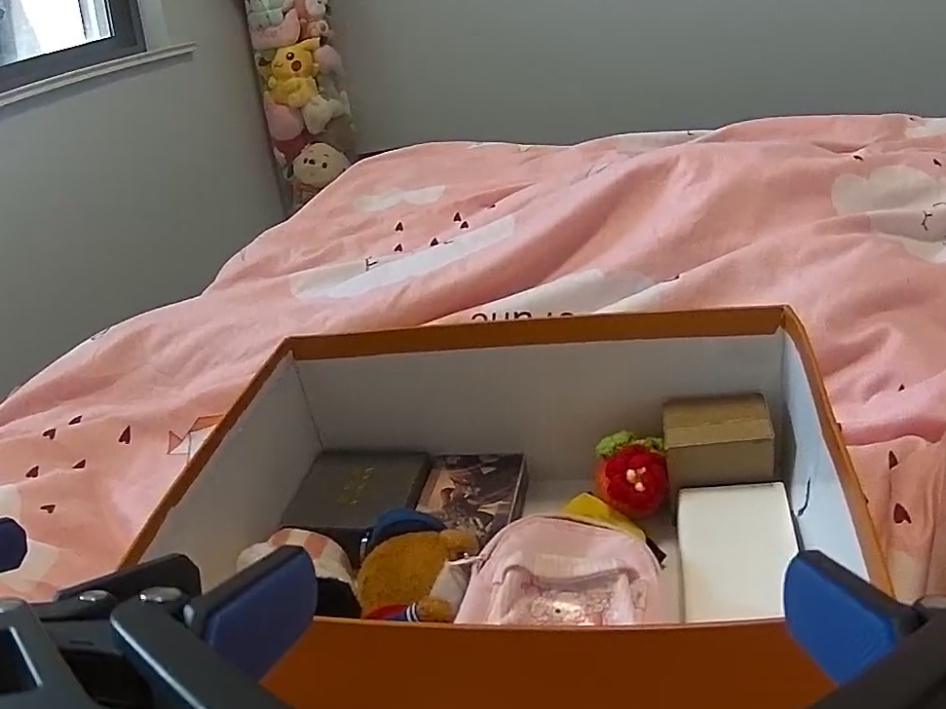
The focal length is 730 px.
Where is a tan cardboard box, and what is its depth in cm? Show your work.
Pixel: (719, 438)
Endpoints: (664, 447), (774, 435)
Size in the image = √((774 - 664)² + (447 - 435)²) = 111 px
Real size ≈ 5.9 cm
Distance = focal length · real size / size in the image = 730 · 5.9 / 111 = 38.8 cm
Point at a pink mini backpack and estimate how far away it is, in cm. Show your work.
Pixel: (561, 582)
Endpoints: (471, 569), (662, 569)
Size in the image = 662 - 471 = 191 px
Real size ≈ 8.6 cm
Distance = focal length · real size / size in the image = 730 · 8.6 / 191 = 32.9 cm
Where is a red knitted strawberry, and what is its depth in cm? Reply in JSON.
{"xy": [631, 472], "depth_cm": 38.8}
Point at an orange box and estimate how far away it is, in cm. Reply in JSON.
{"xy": [547, 680], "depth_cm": 22.7}
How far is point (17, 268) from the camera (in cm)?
125.7
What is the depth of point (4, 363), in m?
1.234
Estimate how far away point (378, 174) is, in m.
1.074
